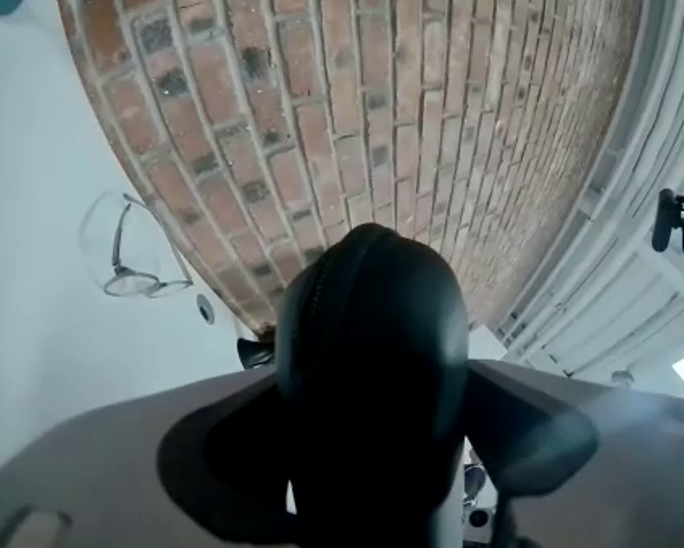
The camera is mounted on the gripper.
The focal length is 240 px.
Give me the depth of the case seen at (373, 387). 8.5 cm.
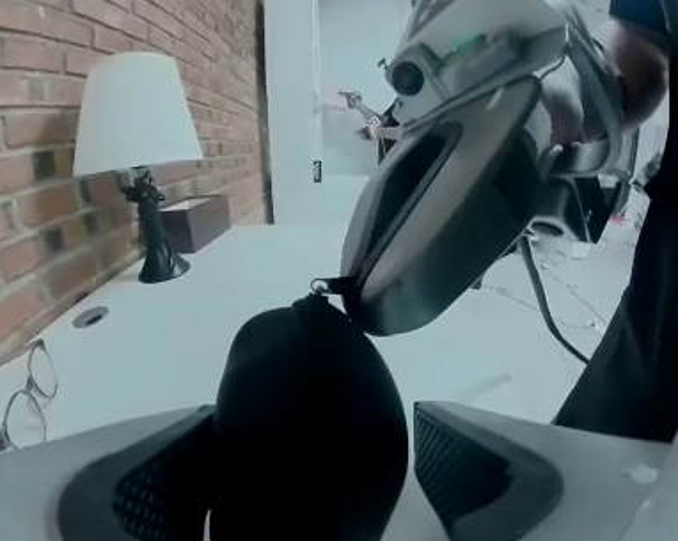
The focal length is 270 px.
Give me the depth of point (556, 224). 11.6 cm.
